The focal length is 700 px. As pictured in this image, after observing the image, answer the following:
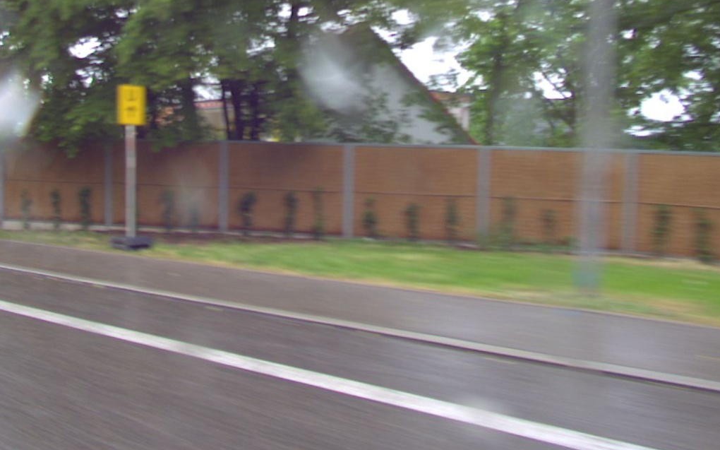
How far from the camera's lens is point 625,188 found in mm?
13260

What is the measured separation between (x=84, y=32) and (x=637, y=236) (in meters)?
11.0

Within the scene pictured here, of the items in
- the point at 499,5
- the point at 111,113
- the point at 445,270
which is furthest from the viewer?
the point at 499,5

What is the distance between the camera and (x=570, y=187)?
13.3 metres

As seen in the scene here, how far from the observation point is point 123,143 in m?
13.9

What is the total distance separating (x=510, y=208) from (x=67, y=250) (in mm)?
7871

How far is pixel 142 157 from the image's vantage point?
1390 centimetres

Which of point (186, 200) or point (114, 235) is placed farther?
point (186, 200)

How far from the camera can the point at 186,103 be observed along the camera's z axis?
1640cm

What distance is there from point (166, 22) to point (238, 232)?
14.6ft

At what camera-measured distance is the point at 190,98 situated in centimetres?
1456

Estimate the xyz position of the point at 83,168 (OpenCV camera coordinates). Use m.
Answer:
(-5.77, -1.13, 14.07)

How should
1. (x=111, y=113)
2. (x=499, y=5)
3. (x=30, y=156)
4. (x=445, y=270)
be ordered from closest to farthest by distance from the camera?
(x=445, y=270) → (x=111, y=113) → (x=499, y=5) → (x=30, y=156)

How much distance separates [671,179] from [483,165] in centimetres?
309

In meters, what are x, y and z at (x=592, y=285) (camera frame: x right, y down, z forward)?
(2.18, 0.54, 7.17)

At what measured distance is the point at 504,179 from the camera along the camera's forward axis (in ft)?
44.0

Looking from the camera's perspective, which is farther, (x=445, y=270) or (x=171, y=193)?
(x=171, y=193)

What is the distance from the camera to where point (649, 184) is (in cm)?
1317

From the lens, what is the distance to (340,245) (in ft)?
38.7

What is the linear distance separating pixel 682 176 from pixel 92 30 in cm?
1081

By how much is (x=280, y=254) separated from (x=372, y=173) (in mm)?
3872

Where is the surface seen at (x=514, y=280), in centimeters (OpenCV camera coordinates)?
(167, 58, 818)
